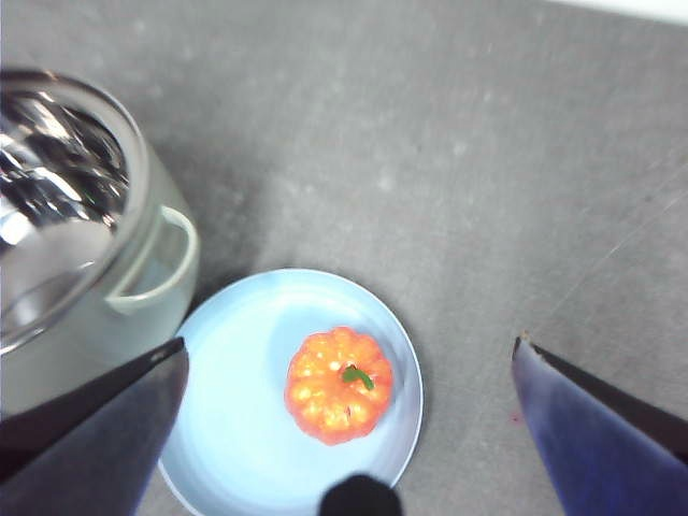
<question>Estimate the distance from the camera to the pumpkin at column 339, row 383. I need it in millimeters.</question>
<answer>334</answer>
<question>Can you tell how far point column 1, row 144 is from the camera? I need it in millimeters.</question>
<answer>377</answer>
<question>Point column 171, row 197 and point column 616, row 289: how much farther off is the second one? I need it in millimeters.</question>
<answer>99</answer>
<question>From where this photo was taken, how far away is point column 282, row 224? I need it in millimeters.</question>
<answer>461</answer>
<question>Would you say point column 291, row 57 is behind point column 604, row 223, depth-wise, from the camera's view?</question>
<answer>yes</answer>
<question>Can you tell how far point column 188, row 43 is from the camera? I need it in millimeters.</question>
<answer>581</answer>
